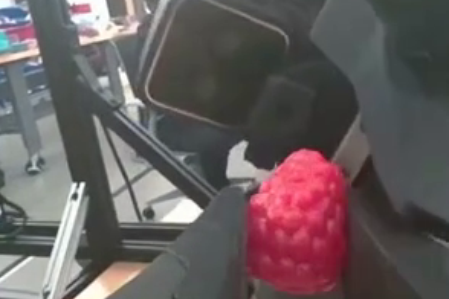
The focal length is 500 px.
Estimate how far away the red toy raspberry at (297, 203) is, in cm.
10.2
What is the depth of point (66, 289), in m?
0.575
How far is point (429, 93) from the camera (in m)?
0.111
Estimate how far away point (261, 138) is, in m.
0.170
